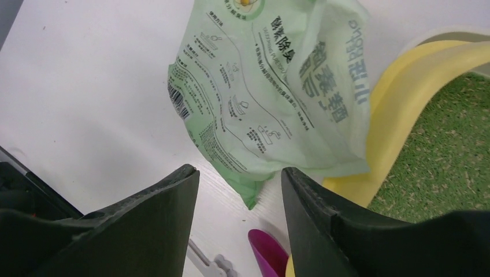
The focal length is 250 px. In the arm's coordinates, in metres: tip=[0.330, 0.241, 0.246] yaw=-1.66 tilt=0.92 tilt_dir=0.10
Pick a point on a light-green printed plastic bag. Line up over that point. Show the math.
Light-green printed plastic bag: pixel (269, 86)
Going straight down, the gripper lands at: (267, 157)
Gap right in the image ≈ 0.006 m
Gap up in the image ≈ 0.070 m
Image right, in the arm's axes = (cos(yaw), sin(yaw)) = (cos(-1.66), sin(-1.66)) = (-0.089, -0.996)
Image up, in the arm's axes = (-sin(yaw), cos(yaw)) = (0.996, -0.089)
Move = gap right × image right + gap up × image up = 0.006 × (-0.089, -0.996) + 0.070 × (0.996, -0.089) = (0.069, -0.012) m
Goal = tip + move = (0.330, 0.241) + (0.069, -0.012) = (0.399, 0.229) m
Length of the move = √(0.069² + (-0.012)²) = 0.070 m
Already lined up (within 0.02 m)? 0.070 ≥ 0.02, so no
